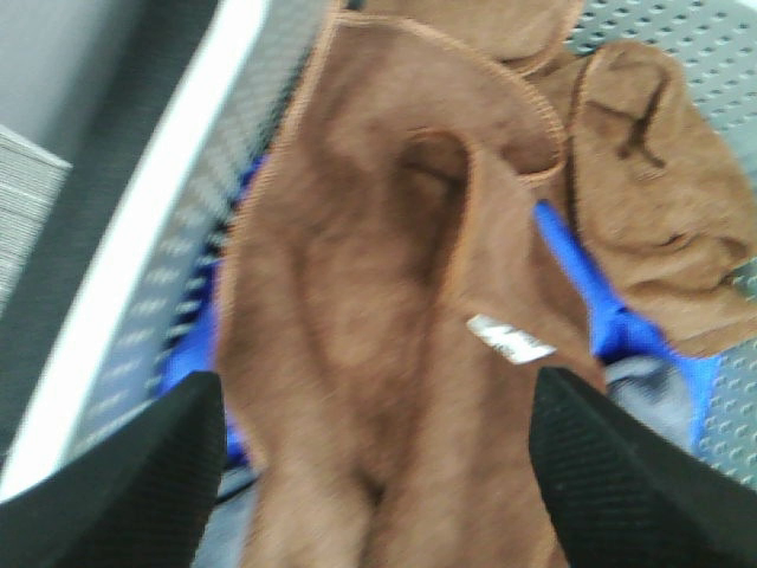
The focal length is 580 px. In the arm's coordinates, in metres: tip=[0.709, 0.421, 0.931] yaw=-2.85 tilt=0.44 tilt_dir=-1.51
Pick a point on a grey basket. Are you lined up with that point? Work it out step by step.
Grey basket: at (167, 262)
Going straight down, the gripper lands at: (340, 355)
Gap right in the picture ≈ -0.058 m
Gap up in the picture ≈ 0.033 m
Picture right, in the arm's axes = (cos(yaw), sin(yaw)) = (cos(-2.85), sin(-2.85)) = (-0.958, -0.287)
Picture up, in the arm's axes = (-sin(yaw), cos(yaw)) = (0.287, -0.958)
Move = gap right × picture right + gap up × picture up = -0.058 × (-0.958, -0.287) + 0.033 × (0.287, -0.958) = (0.065, -0.015) m
Goal = tip + move = (0.709, 0.421) + (0.065, -0.015) = (0.774, 0.406) m
Length of the move = √(0.065² + (-0.015)²) = 0.067 m
Lined up (within 0.02 m)? 0.067 ≥ 0.02, so no
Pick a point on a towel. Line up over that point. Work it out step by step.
Towel: at (379, 237)
Going straight down, the gripper lands at: (340, 355)
Gap right in the picture ≈ 0.014 m
Gap up in the picture ≈ 0.047 m
Picture right, in the arm's axes = (cos(yaw), sin(yaw)) = (cos(-2.85), sin(-2.85)) = (-0.958, -0.287)
Picture up, in the arm's axes = (-sin(yaw), cos(yaw)) = (0.287, -0.958)
Move = gap right × picture right + gap up × picture up = 0.014 × (-0.958, -0.287) + 0.047 × (0.287, -0.958) = (0.000, -0.049) m
Goal = tip + move = (0.709, 0.421) + (0.000, -0.049) = (0.709, 0.372) m
Length of the move = √(0.000² + (-0.049)²) = 0.049 m
Lined up before moving (within 0.02 m)? 0.049 ≥ 0.02, so no
